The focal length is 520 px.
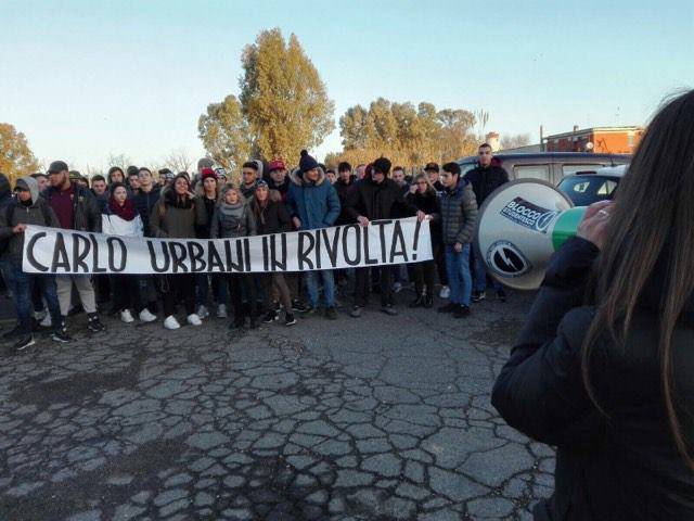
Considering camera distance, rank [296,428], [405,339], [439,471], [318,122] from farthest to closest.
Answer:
[318,122]
[405,339]
[296,428]
[439,471]

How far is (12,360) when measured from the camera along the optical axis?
5.32m

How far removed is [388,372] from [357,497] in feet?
5.95

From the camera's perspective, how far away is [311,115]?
3644cm

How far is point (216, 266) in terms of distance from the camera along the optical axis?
21.1ft

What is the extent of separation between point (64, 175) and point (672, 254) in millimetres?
6961

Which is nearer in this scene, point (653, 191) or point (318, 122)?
point (653, 191)

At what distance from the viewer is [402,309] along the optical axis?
6.75m

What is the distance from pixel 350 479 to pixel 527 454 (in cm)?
111

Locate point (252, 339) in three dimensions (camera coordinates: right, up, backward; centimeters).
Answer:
(-105, -87, -573)

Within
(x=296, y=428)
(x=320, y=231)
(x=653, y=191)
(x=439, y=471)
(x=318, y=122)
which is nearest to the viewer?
(x=653, y=191)

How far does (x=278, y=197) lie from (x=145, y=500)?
170 inches

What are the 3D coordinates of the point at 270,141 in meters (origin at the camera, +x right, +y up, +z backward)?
(-5.31, 8.24, -35.91)

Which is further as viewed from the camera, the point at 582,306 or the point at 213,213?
the point at 213,213

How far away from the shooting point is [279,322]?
6359mm

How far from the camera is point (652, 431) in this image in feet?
2.67

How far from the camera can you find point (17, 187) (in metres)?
5.76

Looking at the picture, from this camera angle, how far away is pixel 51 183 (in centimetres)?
641

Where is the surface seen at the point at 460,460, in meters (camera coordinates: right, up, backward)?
(0.69, -1.21, -3.13)

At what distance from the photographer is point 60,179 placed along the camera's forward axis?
6.34m

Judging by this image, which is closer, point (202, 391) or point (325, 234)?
point (202, 391)

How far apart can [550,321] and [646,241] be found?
0.79ft

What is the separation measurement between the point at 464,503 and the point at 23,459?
2.80m
